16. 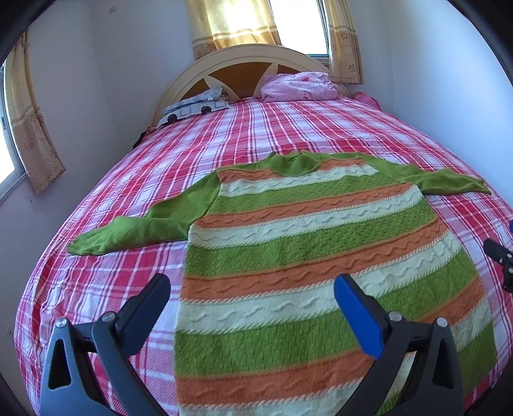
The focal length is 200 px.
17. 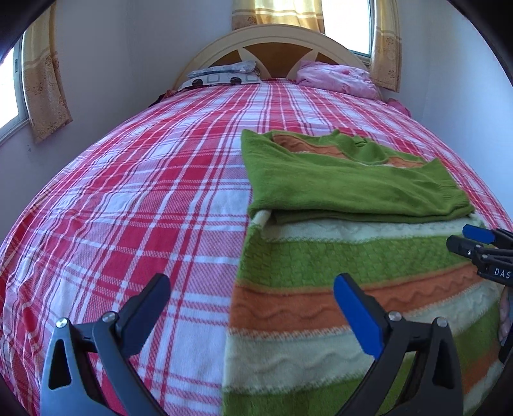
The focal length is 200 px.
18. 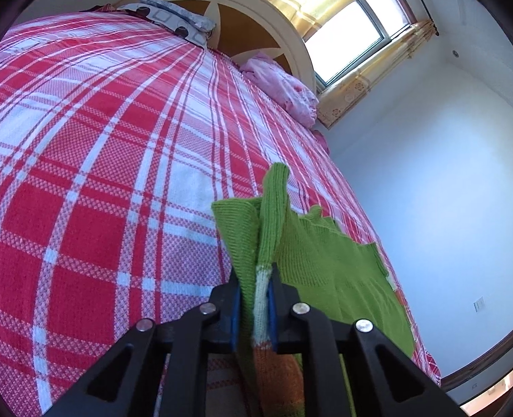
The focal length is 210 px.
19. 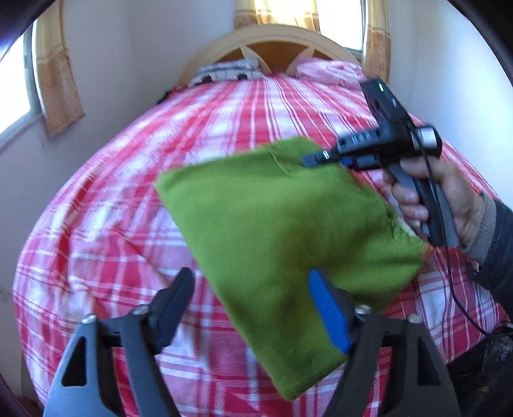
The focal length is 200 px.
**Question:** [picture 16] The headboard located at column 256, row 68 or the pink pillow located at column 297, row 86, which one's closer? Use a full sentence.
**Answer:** When the pink pillow located at column 297, row 86 and the headboard located at column 256, row 68 are compared by distance to the camera, the closer is the pink pillow.

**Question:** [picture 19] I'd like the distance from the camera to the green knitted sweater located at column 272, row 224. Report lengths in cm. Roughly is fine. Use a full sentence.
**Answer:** Relative to the camera, the green knitted sweater located at column 272, row 224 sits at a depth of 16 cm.

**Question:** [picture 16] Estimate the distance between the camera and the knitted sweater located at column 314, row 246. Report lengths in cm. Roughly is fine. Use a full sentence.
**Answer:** The z-distance from the camera to the knitted sweater located at column 314, row 246 is 24 cm.

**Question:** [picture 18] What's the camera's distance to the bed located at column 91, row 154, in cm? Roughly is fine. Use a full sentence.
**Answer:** The estimated depth of the bed located at column 91, row 154 from the camera is 10 cm.

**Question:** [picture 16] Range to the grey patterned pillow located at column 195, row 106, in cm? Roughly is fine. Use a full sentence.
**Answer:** Along the camera's viewing axis, the grey patterned pillow located at column 195, row 106 is 129 cm out.

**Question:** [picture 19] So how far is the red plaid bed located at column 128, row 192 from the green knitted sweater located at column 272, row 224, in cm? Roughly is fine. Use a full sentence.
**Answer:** Going straight from the red plaid bed located at column 128, row 192 to the green knitted sweater located at column 272, row 224 covers 27 cm.

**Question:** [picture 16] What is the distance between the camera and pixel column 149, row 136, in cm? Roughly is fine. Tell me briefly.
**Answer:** The depth of pixel column 149, row 136 is 151 cm.

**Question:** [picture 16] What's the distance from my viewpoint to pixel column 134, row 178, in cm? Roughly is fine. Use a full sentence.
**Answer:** The picture puts pixel column 134, row 178 at a depth of 57 cm.

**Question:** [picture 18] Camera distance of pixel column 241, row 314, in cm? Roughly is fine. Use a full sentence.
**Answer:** Looking through the camera, pixel column 241, row 314 is about 9 cm away.

